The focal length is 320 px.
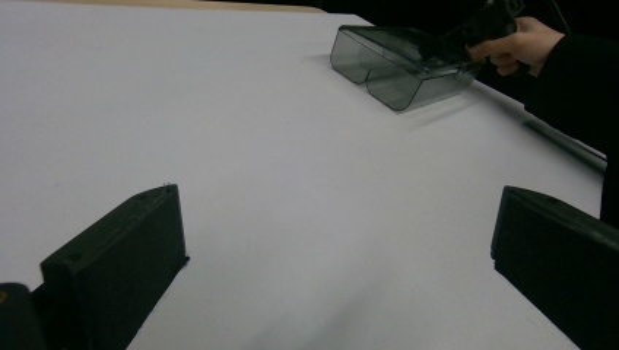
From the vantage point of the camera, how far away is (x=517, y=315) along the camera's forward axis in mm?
194

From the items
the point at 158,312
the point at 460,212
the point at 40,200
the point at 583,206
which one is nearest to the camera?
the point at 158,312

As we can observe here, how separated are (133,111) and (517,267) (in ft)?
0.801

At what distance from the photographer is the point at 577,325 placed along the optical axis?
0.222ft

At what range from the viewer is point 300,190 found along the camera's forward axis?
21.9cm

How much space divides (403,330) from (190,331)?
0.105 m

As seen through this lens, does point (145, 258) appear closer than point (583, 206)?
Yes

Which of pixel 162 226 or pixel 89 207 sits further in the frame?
pixel 89 207

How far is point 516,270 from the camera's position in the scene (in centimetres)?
8.1

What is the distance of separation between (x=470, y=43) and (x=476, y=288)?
0.384 meters

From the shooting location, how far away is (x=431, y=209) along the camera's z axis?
247 mm

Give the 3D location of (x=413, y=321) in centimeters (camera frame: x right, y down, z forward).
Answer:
(5.6, 7.9, 17.0)

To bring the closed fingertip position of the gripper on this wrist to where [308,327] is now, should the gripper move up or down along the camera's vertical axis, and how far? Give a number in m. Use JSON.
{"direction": "down", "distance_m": 0.066}

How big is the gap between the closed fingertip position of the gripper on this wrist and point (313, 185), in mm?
113

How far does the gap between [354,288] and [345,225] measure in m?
0.044

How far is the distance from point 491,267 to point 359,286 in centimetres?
10.7

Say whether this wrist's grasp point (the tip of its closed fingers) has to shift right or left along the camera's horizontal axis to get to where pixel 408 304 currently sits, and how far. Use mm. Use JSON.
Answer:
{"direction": "right", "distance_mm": 46}

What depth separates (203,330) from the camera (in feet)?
0.450

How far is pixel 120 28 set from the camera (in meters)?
0.317

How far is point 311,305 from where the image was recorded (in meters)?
0.160

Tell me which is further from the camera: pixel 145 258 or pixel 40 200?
pixel 40 200

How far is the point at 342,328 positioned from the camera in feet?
0.512

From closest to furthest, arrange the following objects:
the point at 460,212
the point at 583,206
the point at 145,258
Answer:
the point at 145,258
the point at 460,212
the point at 583,206

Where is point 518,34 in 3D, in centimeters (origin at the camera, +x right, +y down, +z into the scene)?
(28.1, -19.0, 42.2)

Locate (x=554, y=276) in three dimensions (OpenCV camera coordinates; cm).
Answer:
(5.6, 2.3, 7.2)

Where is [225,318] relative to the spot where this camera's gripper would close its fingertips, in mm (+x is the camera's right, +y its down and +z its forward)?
(-48, 58, 30)

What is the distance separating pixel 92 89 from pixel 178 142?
83 millimetres
